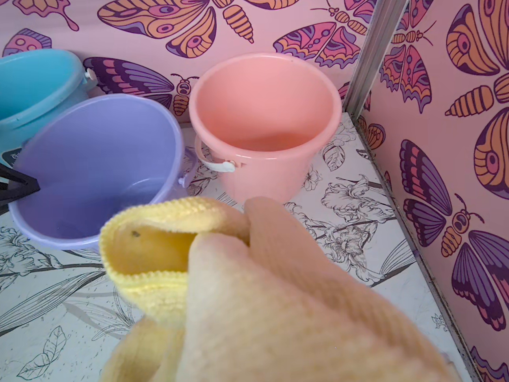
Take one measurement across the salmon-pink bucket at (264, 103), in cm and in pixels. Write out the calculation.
Physical size ≈ 20.1 cm
Opposite edges: (195, 84), (313, 157)
Size in the image = sqrt((313 - 195)^2 + (157 - 84)^2) = 139 px
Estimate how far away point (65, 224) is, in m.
0.349
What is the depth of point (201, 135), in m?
0.345
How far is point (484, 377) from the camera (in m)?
0.384
